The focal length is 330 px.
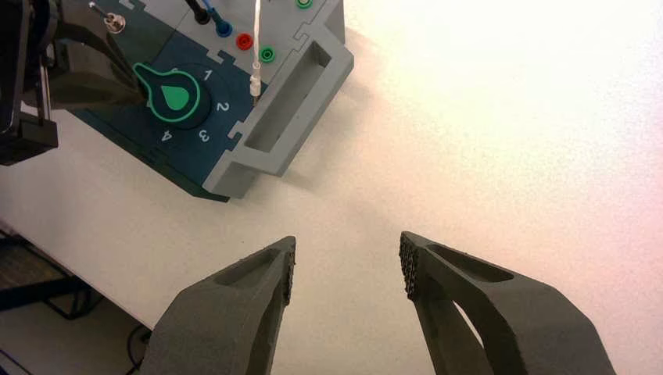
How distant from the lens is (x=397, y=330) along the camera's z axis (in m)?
0.33

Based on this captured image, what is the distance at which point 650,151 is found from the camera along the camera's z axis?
32.3cm

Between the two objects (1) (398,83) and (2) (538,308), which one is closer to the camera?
(2) (538,308)

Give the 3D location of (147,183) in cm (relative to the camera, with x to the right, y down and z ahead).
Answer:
(-20.5, -0.3, 37.1)

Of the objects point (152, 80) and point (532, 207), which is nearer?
point (152, 80)

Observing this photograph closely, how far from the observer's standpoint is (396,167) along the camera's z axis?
0.35 metres

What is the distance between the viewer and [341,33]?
0.33 m

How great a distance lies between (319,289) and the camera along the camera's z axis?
34.5 centimetres

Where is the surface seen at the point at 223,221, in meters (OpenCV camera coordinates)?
(-0.116, 0.039, 0.360)

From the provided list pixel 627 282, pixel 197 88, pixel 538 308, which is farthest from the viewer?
pixel 627 282

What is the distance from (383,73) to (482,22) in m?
0.12

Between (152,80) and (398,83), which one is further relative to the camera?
(398,83)

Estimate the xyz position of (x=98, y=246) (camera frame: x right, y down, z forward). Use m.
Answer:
(-0.259, 0.068, 0.370)

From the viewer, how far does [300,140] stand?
276 millimetres

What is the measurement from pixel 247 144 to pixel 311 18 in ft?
0.39

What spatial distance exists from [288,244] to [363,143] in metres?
0.24

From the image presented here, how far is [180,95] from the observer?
10.30 inches

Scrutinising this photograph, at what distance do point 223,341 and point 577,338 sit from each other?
75 millimetres

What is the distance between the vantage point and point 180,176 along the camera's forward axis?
0.907 feet

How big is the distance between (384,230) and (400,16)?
9.24 inches

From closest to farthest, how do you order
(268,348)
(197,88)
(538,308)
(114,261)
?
1. (538,308)
2. (268,348)
3. (197,88)
4. (114,261)

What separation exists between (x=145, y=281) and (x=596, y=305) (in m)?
0.46

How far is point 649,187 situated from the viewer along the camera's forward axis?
320mm
